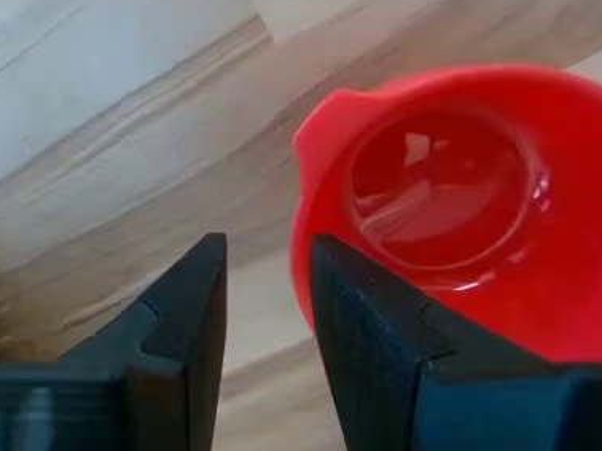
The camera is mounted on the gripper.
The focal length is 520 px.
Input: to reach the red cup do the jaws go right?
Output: Yes
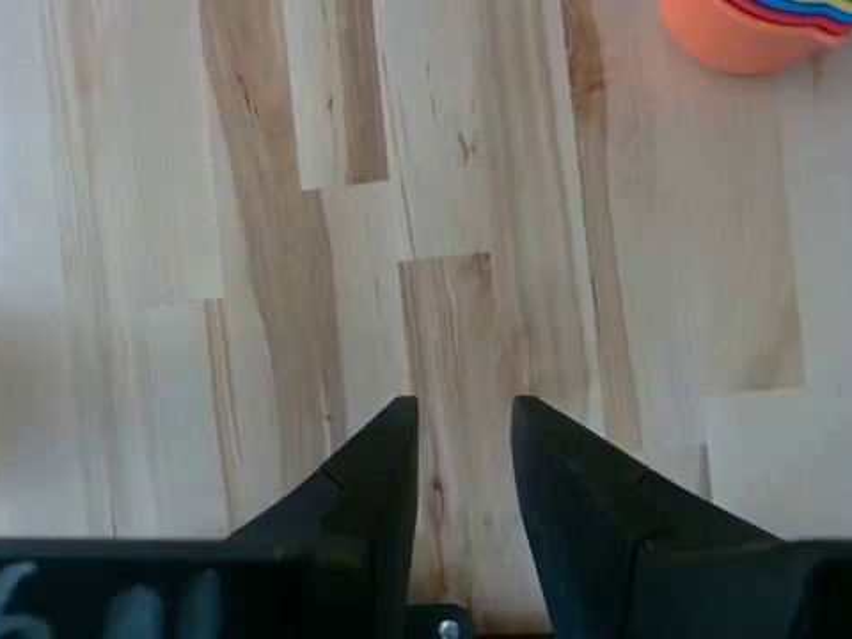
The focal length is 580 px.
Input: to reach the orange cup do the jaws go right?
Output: Yes
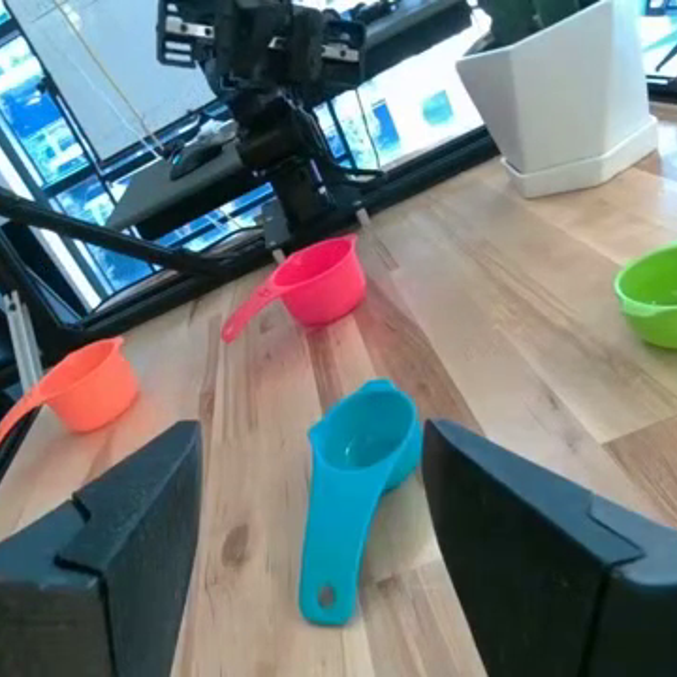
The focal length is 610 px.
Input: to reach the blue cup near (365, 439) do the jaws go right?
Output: Yes
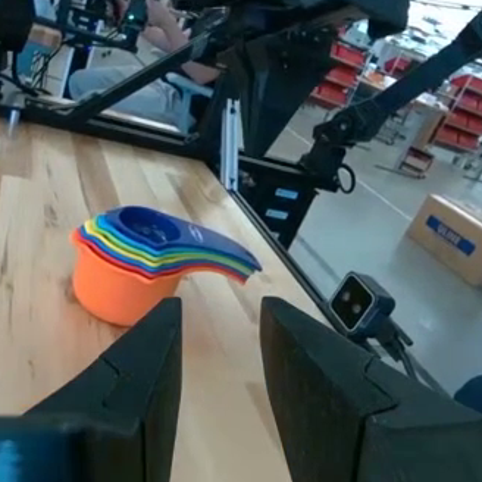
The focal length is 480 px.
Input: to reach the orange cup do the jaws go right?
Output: No
